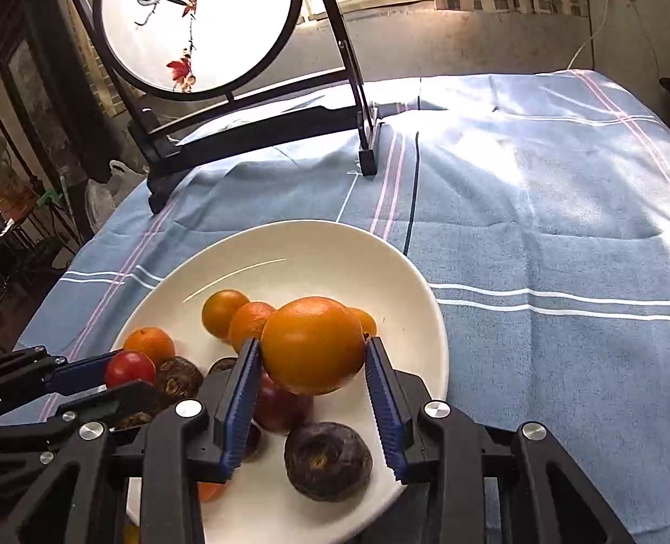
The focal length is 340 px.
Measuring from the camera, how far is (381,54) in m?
0.891

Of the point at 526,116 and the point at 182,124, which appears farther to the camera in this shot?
the point at 182,124

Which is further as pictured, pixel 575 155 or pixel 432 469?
pixel 575 155

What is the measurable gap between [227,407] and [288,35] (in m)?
0.408

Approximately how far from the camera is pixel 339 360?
0.110m

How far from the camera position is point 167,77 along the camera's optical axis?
36.5cm

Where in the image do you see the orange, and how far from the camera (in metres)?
(314, 346), 0.109 metres

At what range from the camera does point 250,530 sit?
0.462 ft

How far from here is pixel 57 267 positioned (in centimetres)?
194.7

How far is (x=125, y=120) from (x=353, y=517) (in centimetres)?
176.0

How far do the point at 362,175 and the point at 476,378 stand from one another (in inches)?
10.58

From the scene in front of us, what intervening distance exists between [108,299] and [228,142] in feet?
0.906

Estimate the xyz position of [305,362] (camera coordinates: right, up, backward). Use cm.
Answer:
(-1.0, -3.0, -10.8)

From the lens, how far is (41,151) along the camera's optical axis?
1222 mm

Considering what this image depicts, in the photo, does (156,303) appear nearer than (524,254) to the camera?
No

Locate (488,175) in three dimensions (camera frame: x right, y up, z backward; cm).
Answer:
(15.8, 9.7, -30.6)

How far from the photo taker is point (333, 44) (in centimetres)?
89.7

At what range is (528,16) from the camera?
645 mm
